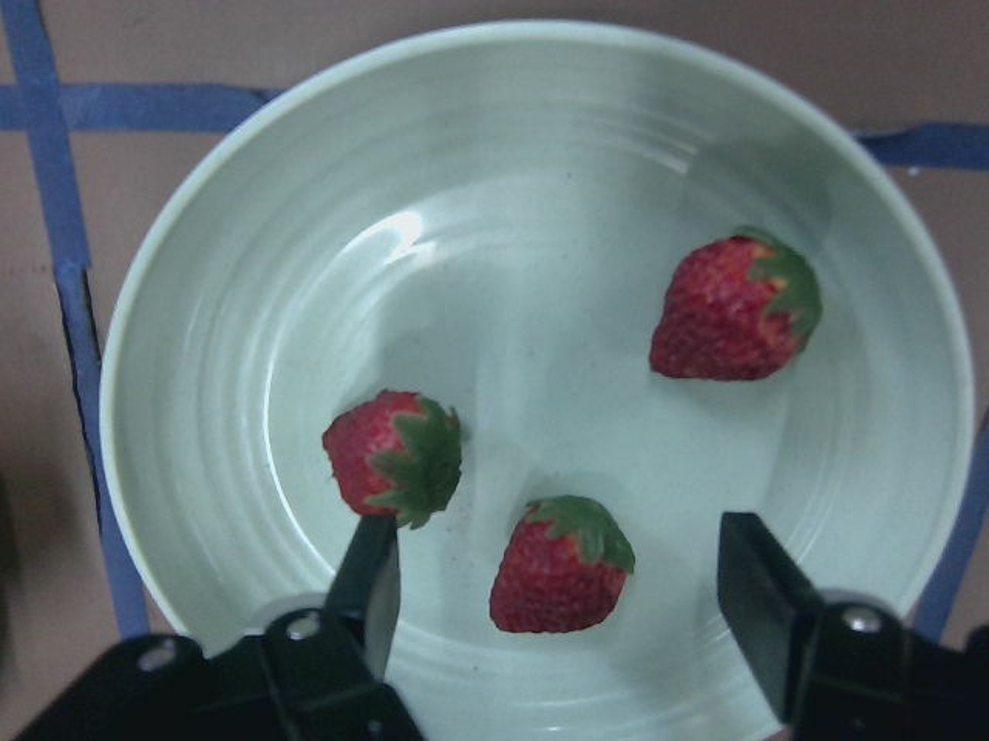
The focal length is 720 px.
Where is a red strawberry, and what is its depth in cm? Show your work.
Pixel: (567, 559)
Edge pixels: (536, 631), (595, 502)
Size in the image = √((595 − 536)² + (631 − 502)²) = 142 px
Physical size ≈ 3.6 cm
Distance from the camera = focal length × physical size ÷ size in the image = 720 × 3.6 ÷ 142 = 18.3 cm
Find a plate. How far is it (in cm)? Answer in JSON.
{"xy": [458, 219], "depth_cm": 16.2}
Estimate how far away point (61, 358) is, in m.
0.19
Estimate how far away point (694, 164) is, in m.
0.15
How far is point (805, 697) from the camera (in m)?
0.08
